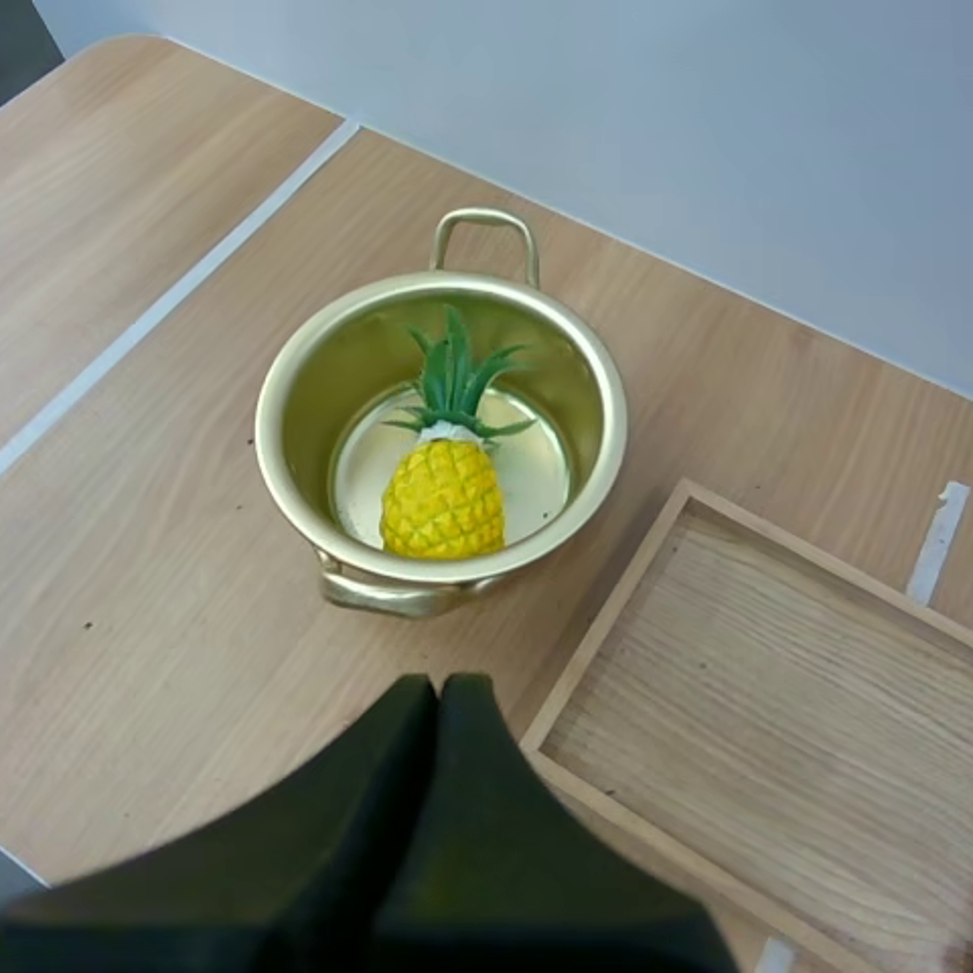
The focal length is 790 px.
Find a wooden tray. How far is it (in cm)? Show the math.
Pixel: (830, 710)
Opposite edges: (738, 904), (902, 596)
Size in pixels = √((902 - 738)² + (904 - 596)²) = 349 px
Real size ≈ 15.7 cm
Depth = focal length · real size / size in pixels = 790 · 15.7 / 349 = 35.5 cm
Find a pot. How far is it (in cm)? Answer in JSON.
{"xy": [607, 434], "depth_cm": 34.9}
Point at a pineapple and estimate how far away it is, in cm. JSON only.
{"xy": [440, 497], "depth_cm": 34.5}
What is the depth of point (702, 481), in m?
0.42
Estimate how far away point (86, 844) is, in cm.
33.0
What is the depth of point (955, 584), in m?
0.40
